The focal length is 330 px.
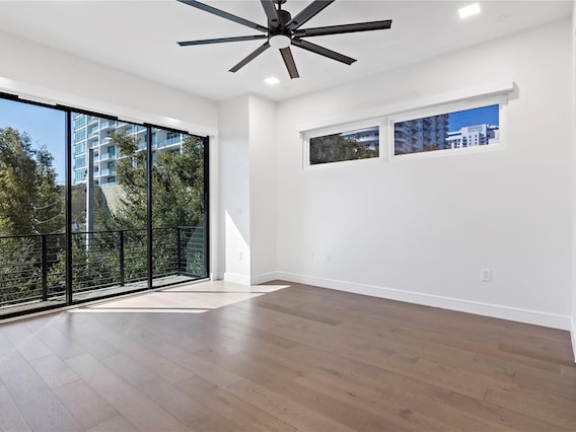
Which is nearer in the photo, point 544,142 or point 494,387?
point 494,387

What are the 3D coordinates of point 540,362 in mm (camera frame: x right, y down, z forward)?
(1799, 1046, 2364)

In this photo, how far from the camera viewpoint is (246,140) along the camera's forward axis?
4906 mm

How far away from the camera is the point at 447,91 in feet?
11.9

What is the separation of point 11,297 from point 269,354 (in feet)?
9.39

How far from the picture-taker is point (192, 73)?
4.16 metres

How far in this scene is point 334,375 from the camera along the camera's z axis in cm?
221

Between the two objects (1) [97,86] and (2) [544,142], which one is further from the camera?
(1) [97,86]

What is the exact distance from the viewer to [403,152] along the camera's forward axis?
13.2ft

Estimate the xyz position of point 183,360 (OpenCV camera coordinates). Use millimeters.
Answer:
(-773, 1063, 2435)

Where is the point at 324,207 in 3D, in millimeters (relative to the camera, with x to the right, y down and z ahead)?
(513, -124, 4731)

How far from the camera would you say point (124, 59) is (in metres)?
3.76

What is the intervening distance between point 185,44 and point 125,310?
280 centimetres

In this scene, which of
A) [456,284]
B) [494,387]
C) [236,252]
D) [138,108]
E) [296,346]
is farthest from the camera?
[236,252]

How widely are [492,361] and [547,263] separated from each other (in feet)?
4.32

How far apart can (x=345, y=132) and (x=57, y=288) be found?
4019 millimetres

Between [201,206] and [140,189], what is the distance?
0.99m

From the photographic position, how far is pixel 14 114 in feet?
11.1

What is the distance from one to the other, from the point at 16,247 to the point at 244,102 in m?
3.32

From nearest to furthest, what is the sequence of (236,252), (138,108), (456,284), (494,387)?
(494,387)
(456,284)
(138,108)
(236,252)

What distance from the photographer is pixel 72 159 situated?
3.76 meters

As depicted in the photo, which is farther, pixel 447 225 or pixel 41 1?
pixel 447 225

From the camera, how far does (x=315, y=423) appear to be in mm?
1702
